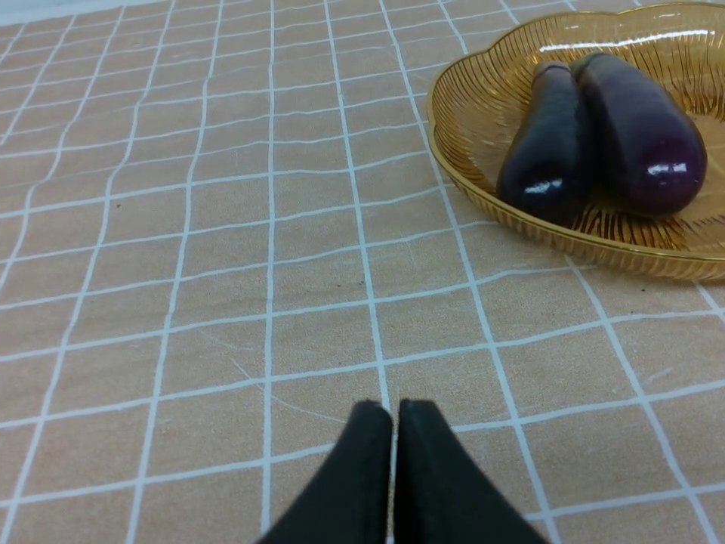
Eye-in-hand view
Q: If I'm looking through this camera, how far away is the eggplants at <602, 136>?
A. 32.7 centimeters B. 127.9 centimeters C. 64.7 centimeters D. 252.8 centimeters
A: A
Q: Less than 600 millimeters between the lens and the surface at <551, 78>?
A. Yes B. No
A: A
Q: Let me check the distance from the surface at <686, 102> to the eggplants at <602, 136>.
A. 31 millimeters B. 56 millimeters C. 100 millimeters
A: C
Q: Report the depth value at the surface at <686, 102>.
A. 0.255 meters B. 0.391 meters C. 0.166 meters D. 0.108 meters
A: B
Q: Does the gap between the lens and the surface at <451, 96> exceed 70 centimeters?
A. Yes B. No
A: B
